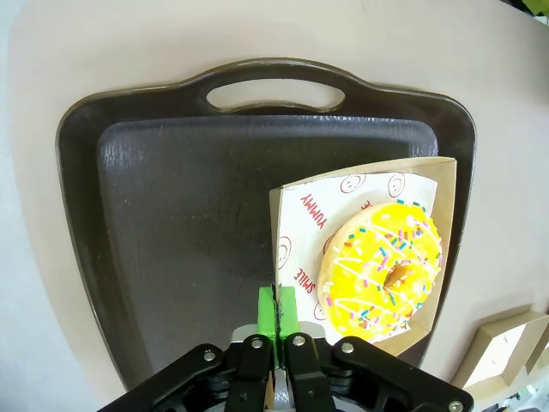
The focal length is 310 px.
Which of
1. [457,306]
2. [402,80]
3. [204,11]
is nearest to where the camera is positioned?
[204,11]

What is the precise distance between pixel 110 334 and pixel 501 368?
1.695ft

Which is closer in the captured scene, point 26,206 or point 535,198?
point 26,206

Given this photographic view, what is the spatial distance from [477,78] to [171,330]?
333 mm

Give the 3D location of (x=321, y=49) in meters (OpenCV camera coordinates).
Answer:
(0.031, -0.107, 0.185)

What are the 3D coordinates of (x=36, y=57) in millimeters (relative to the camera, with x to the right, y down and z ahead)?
(-179, -115, 163)

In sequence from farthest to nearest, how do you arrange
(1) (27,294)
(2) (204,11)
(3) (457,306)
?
(3) (457,306)
(1) (27,294)
(2) (204,11)

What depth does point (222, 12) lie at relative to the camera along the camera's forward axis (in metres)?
0.172

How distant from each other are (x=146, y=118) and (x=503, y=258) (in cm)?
35.0

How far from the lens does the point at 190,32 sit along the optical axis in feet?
0.572

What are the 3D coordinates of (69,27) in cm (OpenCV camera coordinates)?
(-14.7, -13.1, 16.1)

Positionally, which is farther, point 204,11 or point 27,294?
point 27,294

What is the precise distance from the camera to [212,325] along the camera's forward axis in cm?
24.5

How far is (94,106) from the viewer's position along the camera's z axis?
0.165m

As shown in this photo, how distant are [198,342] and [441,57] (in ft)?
1.011

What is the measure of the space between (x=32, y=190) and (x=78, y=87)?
0.304 feet

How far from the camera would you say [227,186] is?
209 mm

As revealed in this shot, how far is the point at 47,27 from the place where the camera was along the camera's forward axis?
157 millimetres

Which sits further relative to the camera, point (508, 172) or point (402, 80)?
point (508, 172)

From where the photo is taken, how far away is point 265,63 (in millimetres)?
155

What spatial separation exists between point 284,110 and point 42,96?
0.181 meters

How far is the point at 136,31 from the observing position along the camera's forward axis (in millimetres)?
170

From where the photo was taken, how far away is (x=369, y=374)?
0.085 meters
